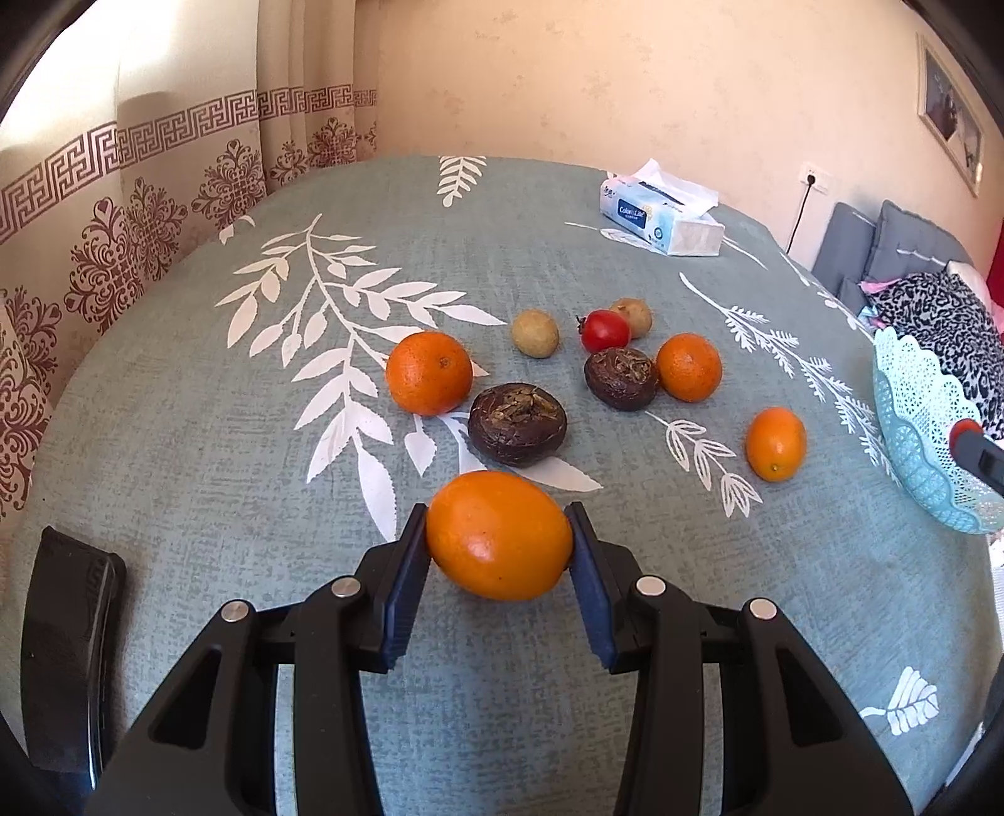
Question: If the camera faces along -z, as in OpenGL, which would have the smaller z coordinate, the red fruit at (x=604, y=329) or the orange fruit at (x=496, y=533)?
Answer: the red fruit

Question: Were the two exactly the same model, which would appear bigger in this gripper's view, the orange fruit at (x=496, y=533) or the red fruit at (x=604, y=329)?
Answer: the orange fruit

